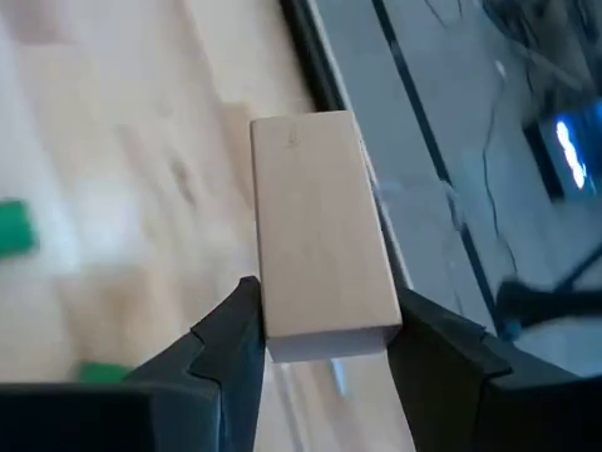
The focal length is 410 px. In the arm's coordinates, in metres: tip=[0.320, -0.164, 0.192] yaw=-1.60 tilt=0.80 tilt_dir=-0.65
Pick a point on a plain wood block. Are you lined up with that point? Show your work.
Plain wood block: at (321, 226)
Where the gripper would land if lowered straight down: (152, 322)
Offset right in the picture ~ -0.011 m, after correcting for the viewing angle (in raw pixels, the point is right of the landing spot)
Offset up in the picture ~ 0.015 m
Picture right, in the arm's axes = (cos(yaw), sin(yaw)) = (cos(-1.60), sin(-1.60)) = (-0.029, -1.000)
Picture up, in the arm's axes = (-sin(yaw), cos(yaw)) = (1.000, -0.029)
Move = offset right * picture right + offset up * picture up = -0.011 * (-0.029, -1.000) + 0.015 * (1.000, -0.029) = (0.015, 0.011) m
New position = tip + move = (0.320, -0.164) + (0.015, 0.011) = (0.335, -0.153) m
Distance to move = sqrt(0.015**2 + 0.011**2) = 0.019 m
Lined up (within 0.02 m)? 0.019 < 0.02, so yes
